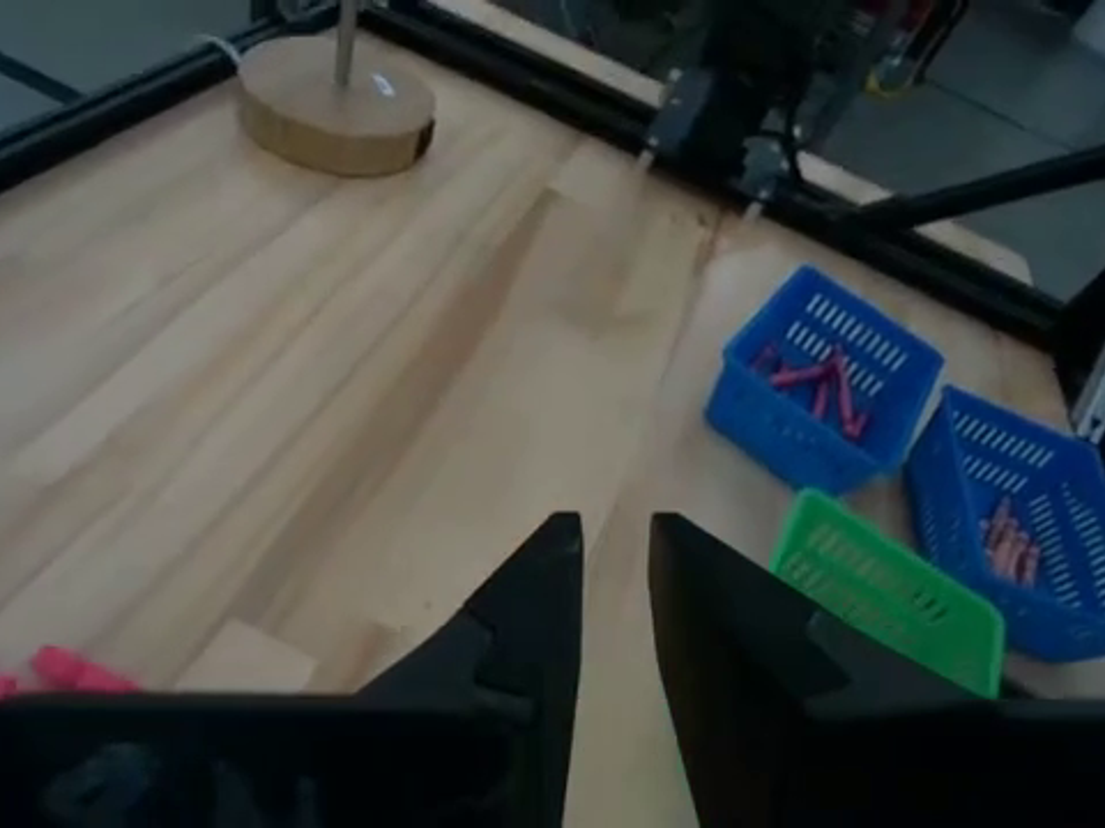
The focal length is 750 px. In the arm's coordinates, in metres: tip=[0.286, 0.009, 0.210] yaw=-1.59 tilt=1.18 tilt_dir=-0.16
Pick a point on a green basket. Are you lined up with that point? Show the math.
Green basket: at (878, 587)
Spot straight below the gripper: below the picture
Gap right in the picture ≈ 0.219 m
Gap up in the picture ≈ 0.148 m
Picture right, in the arm's axes = (cos(yaw), sin(yaw)) = (cos(-1.59), sin(-1.59)) = (-0.019, -1.000)
Picture up, in the arm's axes = (-sin(yaw), cos(yaw)) = (1.000, -0.019)
Move = gap right × picture right + gap up × picture up = 0.219 × (-0.019, -1.000) + 0.148 × (1.000, -0.019) = (0.144, -0.222) m
Target = tip + move = (0.286, 0.009) + (0.144, -0.222) = (0.430, -0.213) m
Length of the move = √(0.144² + (-0.222)²) = 0.265 m
Lined up (within 0.02 m)? 0.265 ≥ 0.02, so no
